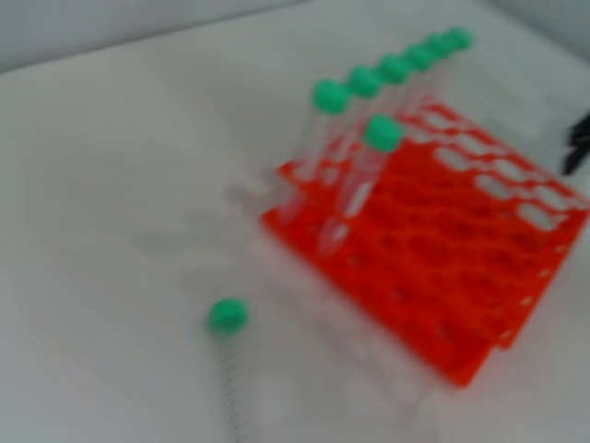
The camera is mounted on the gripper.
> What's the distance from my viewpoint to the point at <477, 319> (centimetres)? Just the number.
32.2
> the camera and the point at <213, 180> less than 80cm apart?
Yes.
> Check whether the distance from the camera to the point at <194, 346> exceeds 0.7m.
No.
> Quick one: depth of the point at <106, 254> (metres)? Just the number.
0.333
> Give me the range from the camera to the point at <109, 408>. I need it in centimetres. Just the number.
27.3
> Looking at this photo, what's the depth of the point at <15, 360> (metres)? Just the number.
0.274
